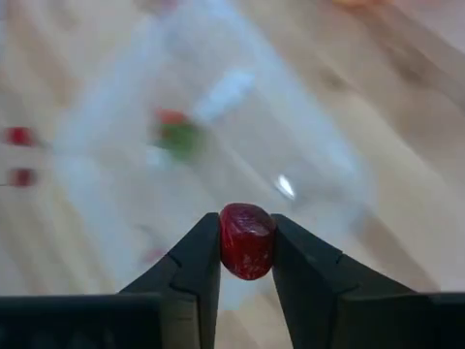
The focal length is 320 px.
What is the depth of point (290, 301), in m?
0.09
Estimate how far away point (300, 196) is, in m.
0.23
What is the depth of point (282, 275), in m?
0.09
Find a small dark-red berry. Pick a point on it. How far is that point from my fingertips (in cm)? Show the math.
Where the fingertips would meet: pixel (253, 227), depth ≈ 10.9 cm
Small dark-red berry: pixel (247, 240), depth ≈ 9.1 cm
Ahead = object depth - fingertip depth = 9.1 - 10.9 = -1.8 cm
Right of the fingertips ≈ -0.3 cm
Down from the fingertips ≈ 0.1 cm
Straight-line distance = √(ahead² + right² + down²) = √((-1.8)² + (-0.3)² + 0.1²) = 1.8 cm
